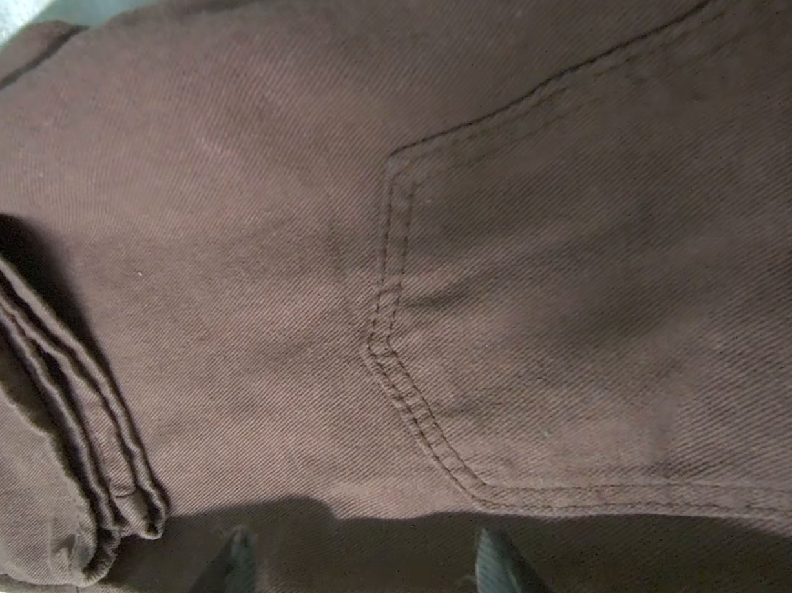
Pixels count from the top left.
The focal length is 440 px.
**How much approach distance remains between the fingertips and the pocket located at 630,345? A rough figure will do.**
roughly 4cm

**How much lateral travel brings the tool tip in line with the pocket located at 630,345? A rough figure will do.**
8cm right

